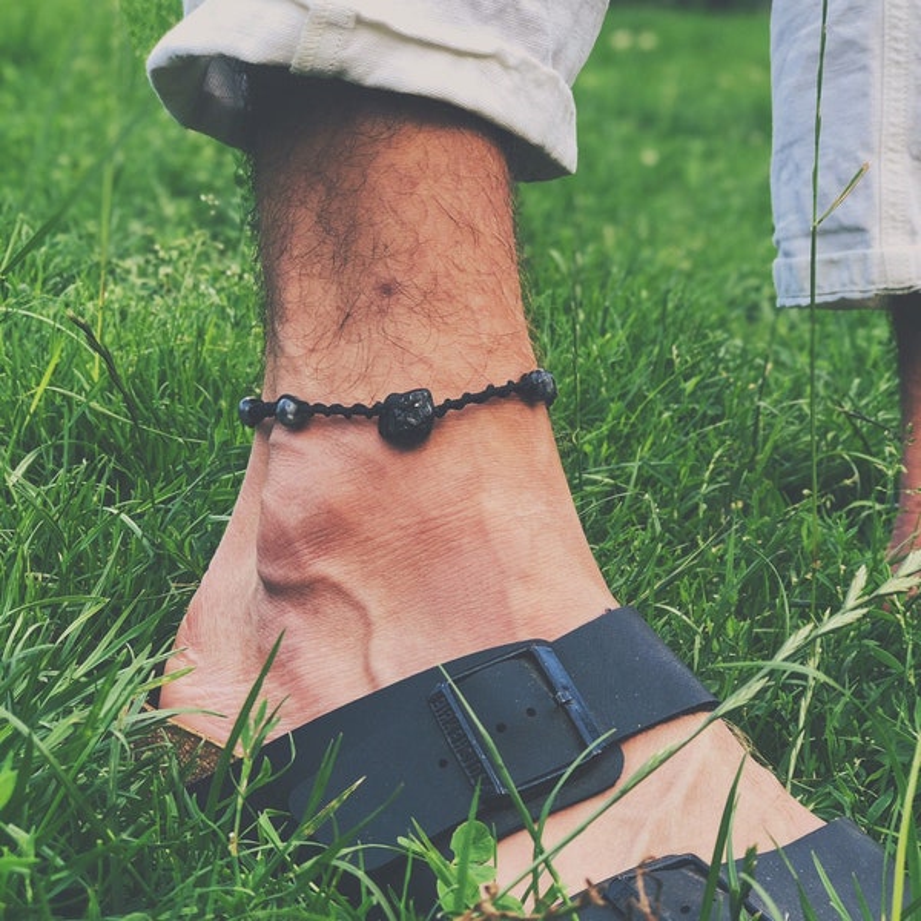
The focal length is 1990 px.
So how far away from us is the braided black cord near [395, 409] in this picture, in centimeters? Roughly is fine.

Relative to the camera, the braided black cord near [395, 409] sits at a depth of 52 centimeters.

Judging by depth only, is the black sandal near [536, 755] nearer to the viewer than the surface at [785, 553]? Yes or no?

yes

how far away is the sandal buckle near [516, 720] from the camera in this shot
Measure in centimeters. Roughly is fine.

The camera is separated from the sandal buckle near [516, 720] by 49 centimeters.

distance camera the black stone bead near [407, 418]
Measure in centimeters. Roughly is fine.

In camera coordinates, the black stone bead near [407, 418] has a depth of 52 centimeters.

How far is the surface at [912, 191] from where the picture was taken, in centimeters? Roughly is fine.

Seen from the camera, the surface at [912, 191] lies at a depth of 59 centimeters.

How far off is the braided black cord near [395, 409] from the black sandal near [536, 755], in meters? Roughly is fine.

The 3D distance between the black sandal near [536, 755] and the braided black cord near [395, 409] comes to 0.10 meters.

